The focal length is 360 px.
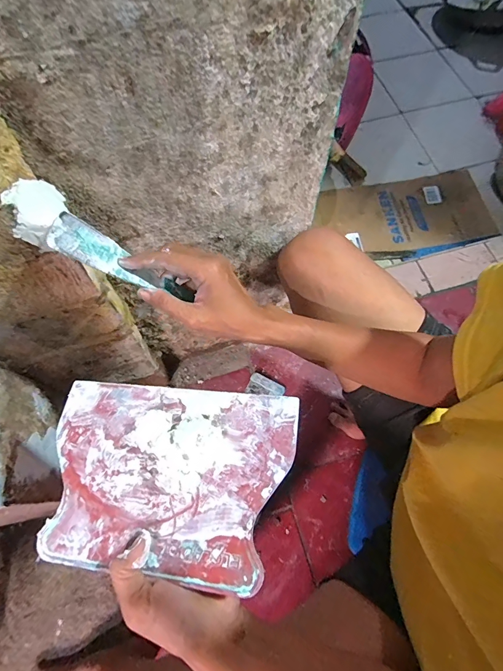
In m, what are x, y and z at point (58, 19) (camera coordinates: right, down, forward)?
(-0.122, -0.200, 0.225)

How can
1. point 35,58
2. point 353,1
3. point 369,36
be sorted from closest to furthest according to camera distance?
point 35,58, point 353,1, point 369,36

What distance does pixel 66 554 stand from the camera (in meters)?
0.276

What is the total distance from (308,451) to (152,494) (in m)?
0.500

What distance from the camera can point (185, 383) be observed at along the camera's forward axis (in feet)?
2.515

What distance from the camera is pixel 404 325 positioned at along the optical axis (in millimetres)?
444

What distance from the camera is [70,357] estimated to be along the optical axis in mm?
537

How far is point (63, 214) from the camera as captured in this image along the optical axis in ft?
1.021

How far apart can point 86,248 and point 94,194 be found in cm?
7.2

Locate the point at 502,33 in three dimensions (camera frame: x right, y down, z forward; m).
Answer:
(0.931, -1.122, 1.307)

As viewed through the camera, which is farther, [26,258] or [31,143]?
[26,258]

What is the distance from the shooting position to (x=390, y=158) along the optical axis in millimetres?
1232

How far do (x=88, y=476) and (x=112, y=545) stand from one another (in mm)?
57

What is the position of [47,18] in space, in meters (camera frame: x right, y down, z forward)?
(-0.128, -0.199, 0.223)

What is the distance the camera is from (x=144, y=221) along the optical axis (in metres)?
0.398

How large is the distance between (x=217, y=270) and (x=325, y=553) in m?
0.595

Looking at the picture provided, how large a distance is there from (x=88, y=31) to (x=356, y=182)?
3.379 feet

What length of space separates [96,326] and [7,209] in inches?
8.17

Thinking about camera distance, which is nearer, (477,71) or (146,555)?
(146,555)

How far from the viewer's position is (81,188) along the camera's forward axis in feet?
1.105

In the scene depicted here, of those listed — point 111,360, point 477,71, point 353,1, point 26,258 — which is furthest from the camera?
point 477,71

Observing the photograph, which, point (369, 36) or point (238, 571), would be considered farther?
point (369, 36)

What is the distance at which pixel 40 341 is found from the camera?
0.471 metres
